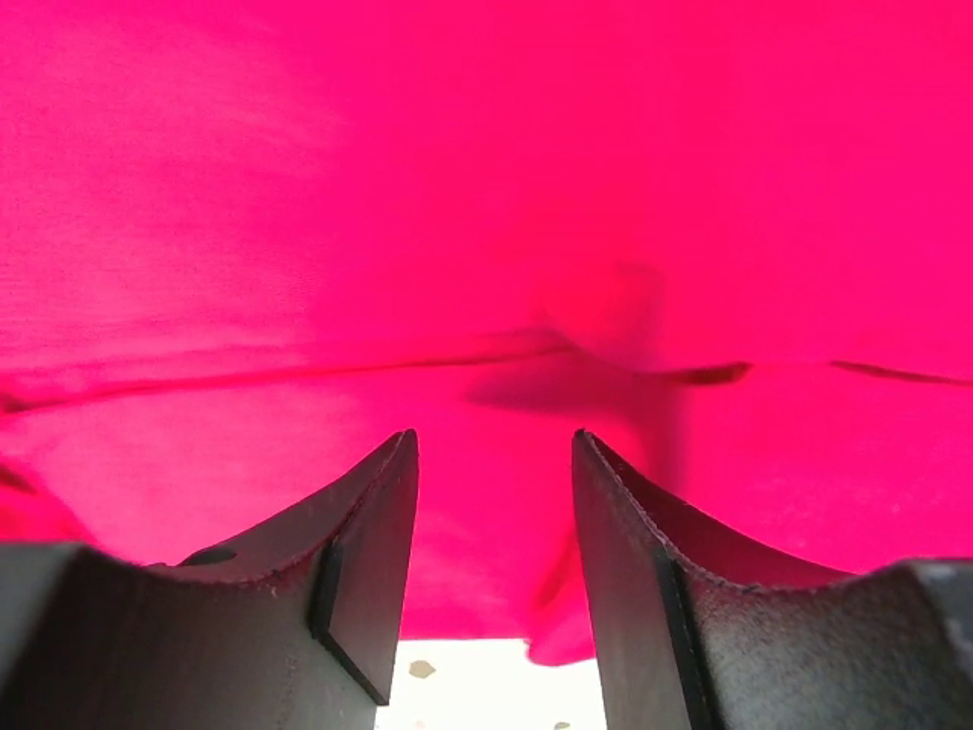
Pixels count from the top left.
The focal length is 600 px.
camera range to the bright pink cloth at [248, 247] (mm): 153
